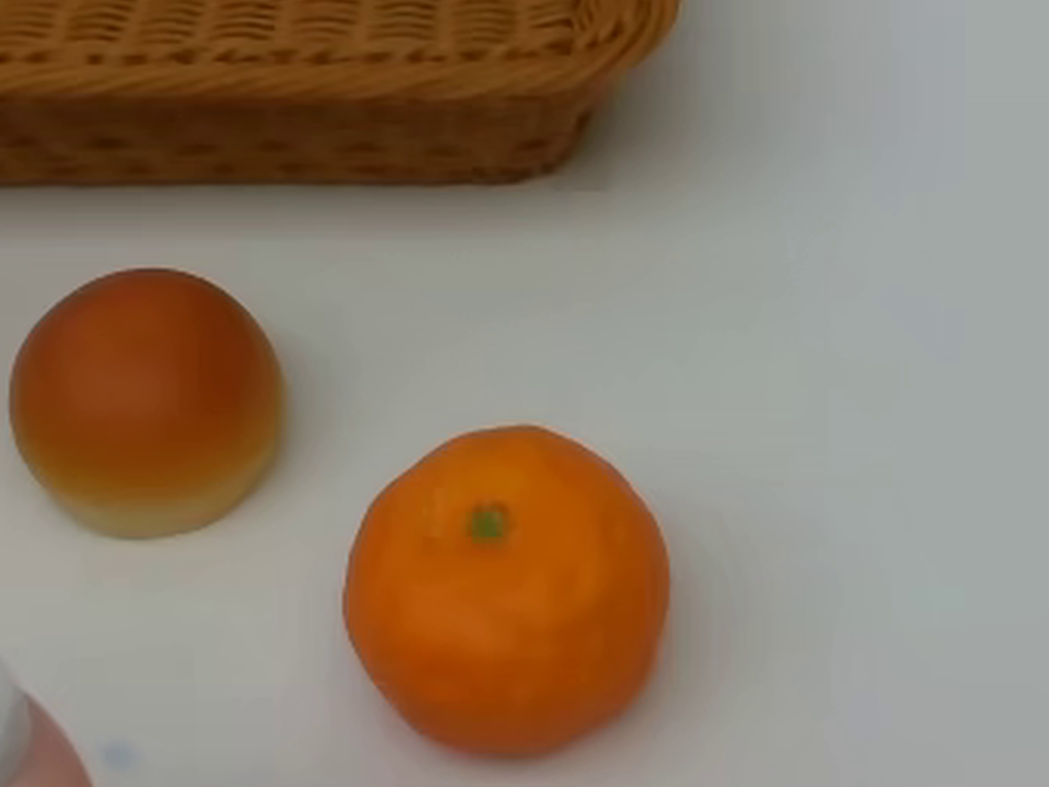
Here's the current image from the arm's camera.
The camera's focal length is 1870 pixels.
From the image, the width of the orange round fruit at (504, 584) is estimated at 0.070 metres.
